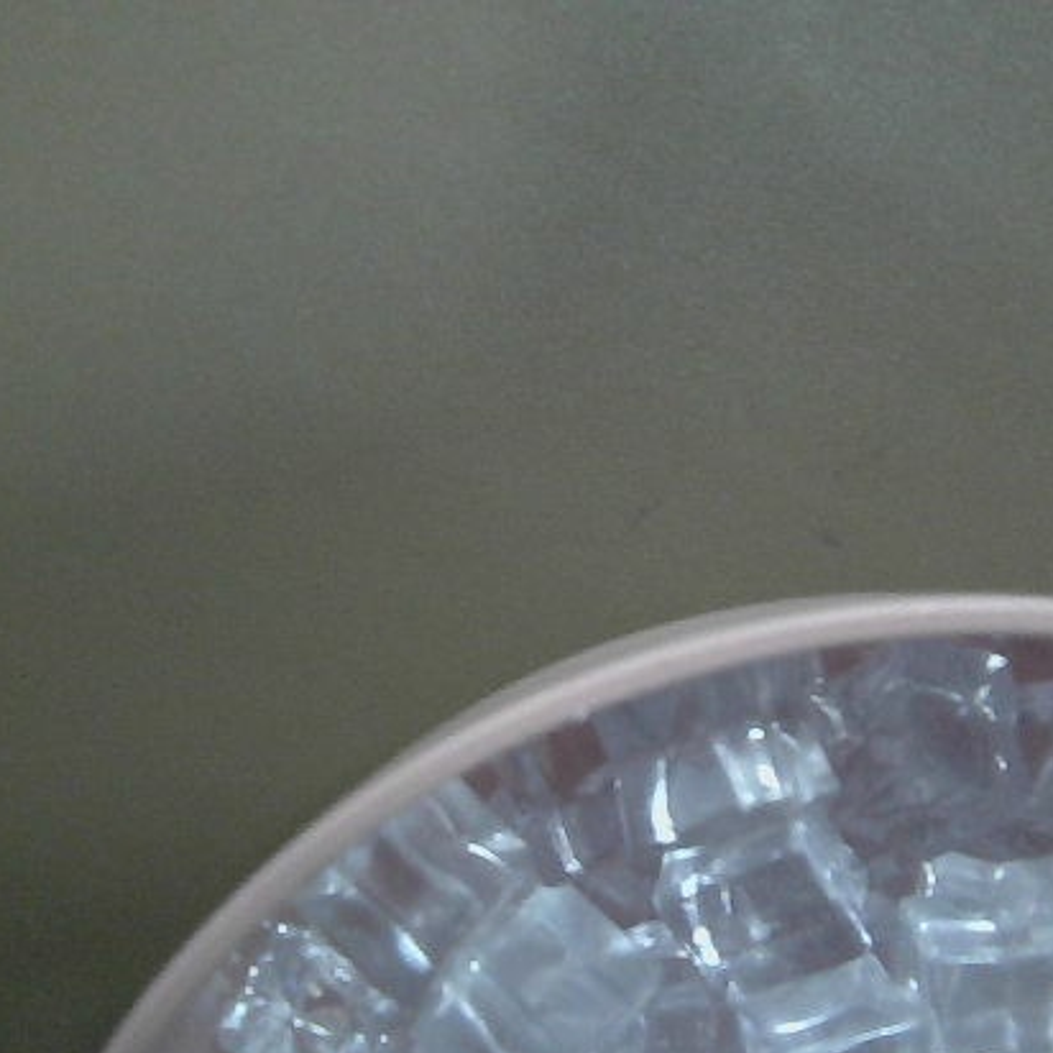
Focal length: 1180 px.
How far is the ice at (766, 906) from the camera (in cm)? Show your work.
True span: about 2.8 cm
Endpoints: (675, 933), (861, 878)
Apparent span = sqrt((861 - 675)^2 + (933 - 878)^2) = 194 px
Distance from the camera = focal length * true span / apparent span = 1180 * 2.8 / 194 = 17.0 cm
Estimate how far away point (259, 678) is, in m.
0.207
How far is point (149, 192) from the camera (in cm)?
18.9
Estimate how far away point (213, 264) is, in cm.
19.2
